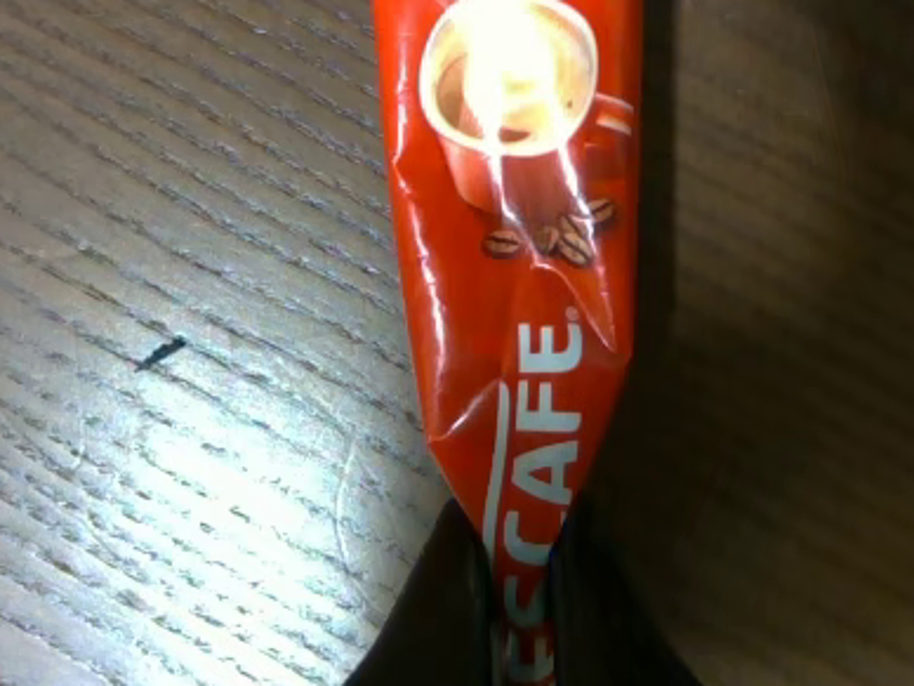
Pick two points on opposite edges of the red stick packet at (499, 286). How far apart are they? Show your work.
Real size ≈ 2.6 cm
Opposite edges: (403, 286), (632, 286)
Size in the image = 632 - 403 = 229 px
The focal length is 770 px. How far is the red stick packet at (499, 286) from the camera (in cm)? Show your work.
Distance from the camera = focal length · real size / size in the image = 770 · 2.6 / 229 = 8.7 cm
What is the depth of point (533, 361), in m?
0.084
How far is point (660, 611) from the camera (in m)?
0.098
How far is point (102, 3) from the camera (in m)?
0.093
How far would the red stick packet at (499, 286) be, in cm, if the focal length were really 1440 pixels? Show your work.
Distance from the camera = focal length · real size / size in the image = 1440 · 2.6 / 229 = 16.3 cm
